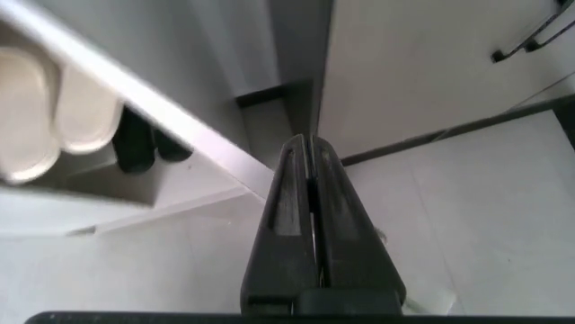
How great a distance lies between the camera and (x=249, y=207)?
36.33 inches

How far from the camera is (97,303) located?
89.2 centimetres

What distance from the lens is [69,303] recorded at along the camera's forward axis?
88.8cm

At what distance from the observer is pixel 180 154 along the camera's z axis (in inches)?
23.28
